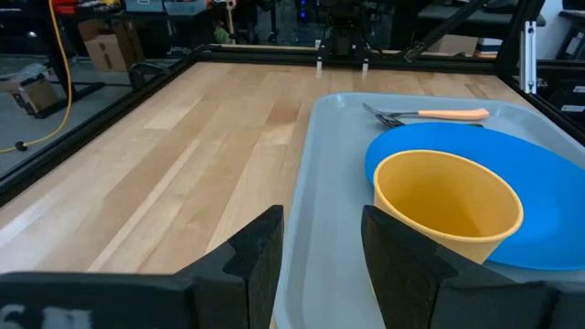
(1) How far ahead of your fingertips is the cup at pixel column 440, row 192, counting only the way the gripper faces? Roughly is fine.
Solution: The cup at pixel column 440, row 192 is 9 centimetres ahead.
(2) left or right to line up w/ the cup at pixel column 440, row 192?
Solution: Should be right.
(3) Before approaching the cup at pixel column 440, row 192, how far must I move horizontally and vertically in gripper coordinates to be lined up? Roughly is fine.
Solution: Move 9 centimetres to the right and 3 centimetres down.
